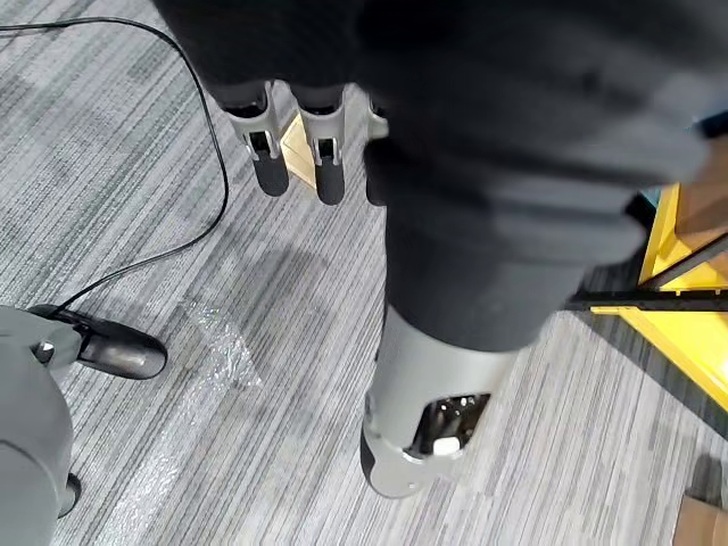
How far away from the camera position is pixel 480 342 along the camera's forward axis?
3.37 inches

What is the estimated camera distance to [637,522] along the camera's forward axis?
89.0 cm

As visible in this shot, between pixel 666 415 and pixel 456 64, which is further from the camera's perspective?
pixel 666 415

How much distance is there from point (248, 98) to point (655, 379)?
1.242m

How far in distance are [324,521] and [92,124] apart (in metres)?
0.813

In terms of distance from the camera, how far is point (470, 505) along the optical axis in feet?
2.211

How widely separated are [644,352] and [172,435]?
1150 millimetres

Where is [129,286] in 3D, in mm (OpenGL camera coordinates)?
(-402, -8, -564)

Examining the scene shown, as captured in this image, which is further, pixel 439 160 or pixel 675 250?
pixel 675 250

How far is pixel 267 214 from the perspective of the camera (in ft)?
2.136

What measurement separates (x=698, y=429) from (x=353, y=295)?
120.0 centimetres

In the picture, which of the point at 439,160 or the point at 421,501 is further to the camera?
the point at 421,501

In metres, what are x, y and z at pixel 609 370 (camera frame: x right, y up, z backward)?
(0.602, -0.228, -0.880)

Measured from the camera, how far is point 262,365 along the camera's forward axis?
62.2 cm

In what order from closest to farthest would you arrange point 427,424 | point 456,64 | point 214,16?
point 456,64
point 214,16
point 427,424

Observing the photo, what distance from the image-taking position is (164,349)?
56.8 cm

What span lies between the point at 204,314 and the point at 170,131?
340 millimetres

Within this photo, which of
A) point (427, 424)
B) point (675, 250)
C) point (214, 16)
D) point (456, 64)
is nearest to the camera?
point (456, 64)

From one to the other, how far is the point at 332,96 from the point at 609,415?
104.3 centimetres

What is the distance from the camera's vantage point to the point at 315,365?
658mm

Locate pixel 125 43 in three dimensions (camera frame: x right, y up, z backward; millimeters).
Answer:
(-448, 428, -616)

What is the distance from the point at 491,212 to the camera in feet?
0.215

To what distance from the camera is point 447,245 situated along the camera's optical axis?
72 mm
